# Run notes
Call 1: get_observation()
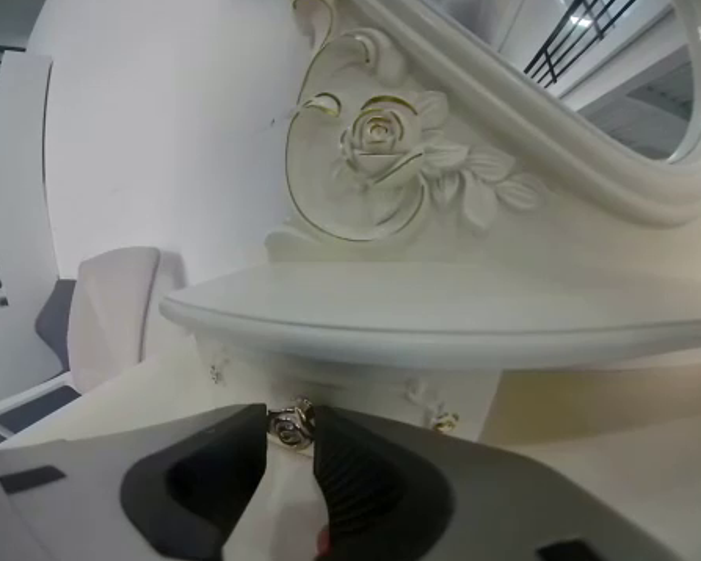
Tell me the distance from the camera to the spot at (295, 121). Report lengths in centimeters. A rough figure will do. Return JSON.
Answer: {"estimate_cm": 18}
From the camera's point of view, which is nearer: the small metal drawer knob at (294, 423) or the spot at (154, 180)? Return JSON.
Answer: {"estimate": "small metal drawer knob at (294, 423)"}
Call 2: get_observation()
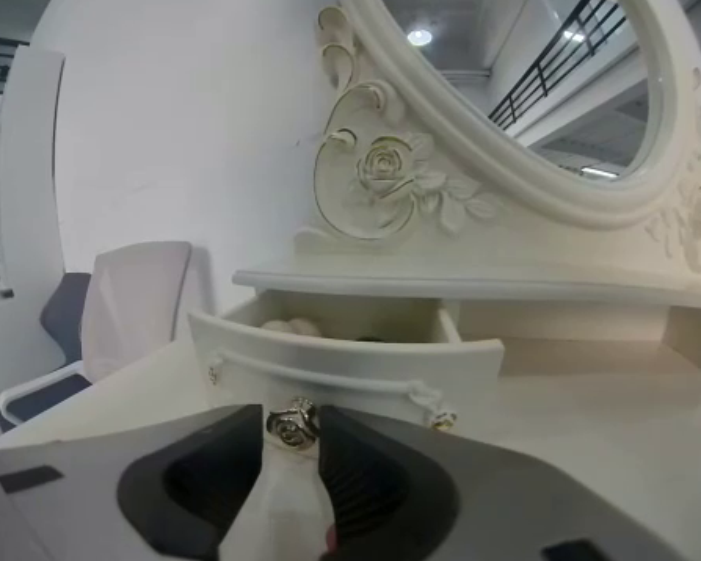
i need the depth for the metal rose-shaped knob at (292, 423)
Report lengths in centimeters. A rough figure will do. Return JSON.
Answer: {"estimate_cm": 10}
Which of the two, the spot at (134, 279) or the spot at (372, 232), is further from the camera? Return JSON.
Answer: {"estimate": "spot at (134, 279)"}
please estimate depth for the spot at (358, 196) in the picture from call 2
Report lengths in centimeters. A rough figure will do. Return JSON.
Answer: {"estimate_cm": 27}
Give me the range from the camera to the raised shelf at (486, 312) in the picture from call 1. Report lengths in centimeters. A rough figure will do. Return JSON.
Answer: {"estimate_cm": 8}
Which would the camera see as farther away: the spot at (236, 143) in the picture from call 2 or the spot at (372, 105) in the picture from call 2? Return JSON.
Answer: {"estimate": "spot at (236, 143) in the picture from call 2"}
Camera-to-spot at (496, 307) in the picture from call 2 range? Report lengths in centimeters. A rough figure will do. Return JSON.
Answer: {"estimate_cm": 26}
